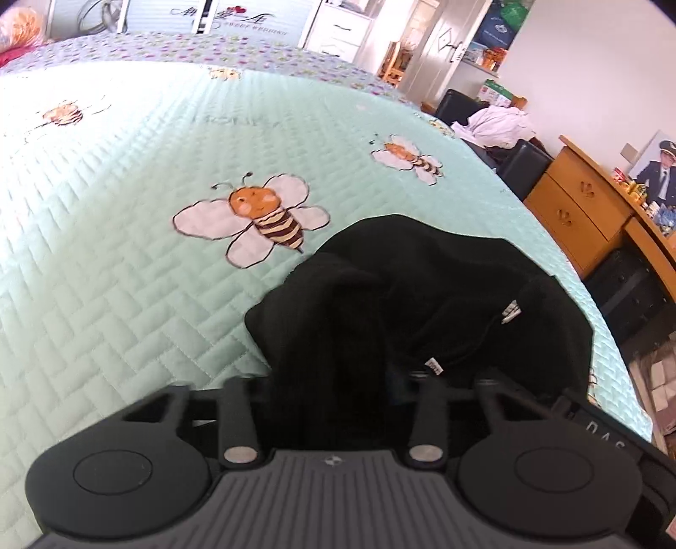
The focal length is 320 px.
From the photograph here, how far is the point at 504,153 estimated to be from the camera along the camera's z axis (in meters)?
1.242

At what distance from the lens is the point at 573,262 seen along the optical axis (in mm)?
895

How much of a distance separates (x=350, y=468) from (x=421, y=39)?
11.336ft

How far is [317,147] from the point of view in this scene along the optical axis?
1.263 ft

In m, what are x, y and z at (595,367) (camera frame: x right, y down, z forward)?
(0.329, 0.102, 0.280)

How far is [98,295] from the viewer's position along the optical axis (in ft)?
0.507

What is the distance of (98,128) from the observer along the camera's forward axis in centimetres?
27.1

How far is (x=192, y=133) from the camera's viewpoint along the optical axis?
0.315 m

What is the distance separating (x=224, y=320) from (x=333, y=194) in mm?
189

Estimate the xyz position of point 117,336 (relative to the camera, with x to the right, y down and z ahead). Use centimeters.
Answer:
(-12.1, 2.8, 14.5)

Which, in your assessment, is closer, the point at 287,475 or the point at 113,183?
the point at 287,475

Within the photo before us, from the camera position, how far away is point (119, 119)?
29.7 centimetres

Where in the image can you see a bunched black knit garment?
[423,296]

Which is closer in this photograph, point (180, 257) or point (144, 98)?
point (180, 257)

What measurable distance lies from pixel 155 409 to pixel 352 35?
245.9cm

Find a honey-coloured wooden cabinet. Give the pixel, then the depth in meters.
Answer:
(579, 220), 0.866 meters

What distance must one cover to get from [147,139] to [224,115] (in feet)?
0.443

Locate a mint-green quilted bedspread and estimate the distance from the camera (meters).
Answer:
(127, 262), 0.178 meters

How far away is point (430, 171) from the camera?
46.9 cm

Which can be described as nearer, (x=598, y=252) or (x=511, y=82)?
(x=598, y=252)
